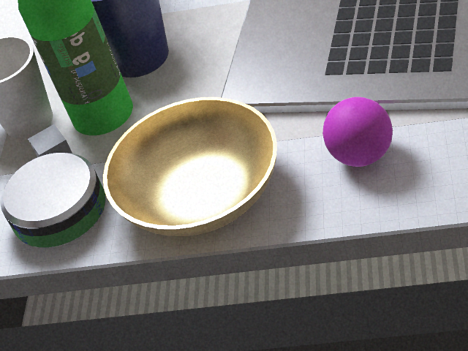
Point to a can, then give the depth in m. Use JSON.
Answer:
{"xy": [53, 199], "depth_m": 0.865}

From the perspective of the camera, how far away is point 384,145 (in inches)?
32.70

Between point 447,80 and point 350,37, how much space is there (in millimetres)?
110

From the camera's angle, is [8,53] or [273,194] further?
[8,53]

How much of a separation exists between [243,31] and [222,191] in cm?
19.9

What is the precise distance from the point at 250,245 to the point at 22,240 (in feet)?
0.652

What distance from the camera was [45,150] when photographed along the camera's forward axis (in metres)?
0.921

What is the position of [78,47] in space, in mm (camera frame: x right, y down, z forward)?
(-133, -110, 888)

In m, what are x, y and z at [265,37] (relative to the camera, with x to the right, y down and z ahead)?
(0.030, -0.130, 0.982)

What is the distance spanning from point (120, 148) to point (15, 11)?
324mm

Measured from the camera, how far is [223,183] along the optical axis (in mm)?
876

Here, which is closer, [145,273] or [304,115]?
[145,273]

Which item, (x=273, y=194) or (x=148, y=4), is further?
(x=148, y=4)

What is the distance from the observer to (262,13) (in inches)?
39.69

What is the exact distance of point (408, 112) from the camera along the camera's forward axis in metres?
0.889

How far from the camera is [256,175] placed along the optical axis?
0.864 metres

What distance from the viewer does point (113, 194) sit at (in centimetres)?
85.4

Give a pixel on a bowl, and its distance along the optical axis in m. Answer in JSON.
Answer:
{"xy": [191, 166], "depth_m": 0.899}

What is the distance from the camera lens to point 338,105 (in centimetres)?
83.7
